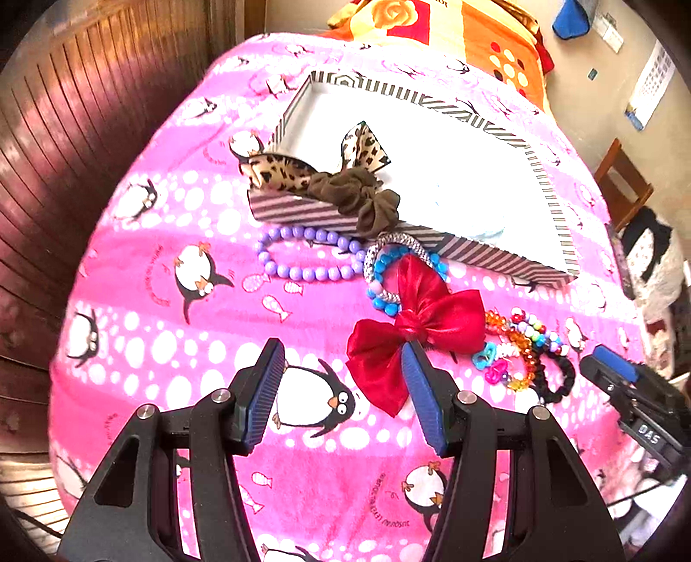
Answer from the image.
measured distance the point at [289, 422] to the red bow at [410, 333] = 97 millimeters
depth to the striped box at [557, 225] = 239 millimeters
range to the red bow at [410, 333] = 167 millimeters
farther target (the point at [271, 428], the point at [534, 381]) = The point at [534, 381]
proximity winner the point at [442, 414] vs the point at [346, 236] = The point at [442, 414]
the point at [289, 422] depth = 150 millimeters
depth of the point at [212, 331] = 162 millimeters
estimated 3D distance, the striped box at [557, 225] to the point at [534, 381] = 189 millimeters
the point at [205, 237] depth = 186 millimeters
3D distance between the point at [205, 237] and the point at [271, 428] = 147 millimeters
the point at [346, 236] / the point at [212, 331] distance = 121 millimeters
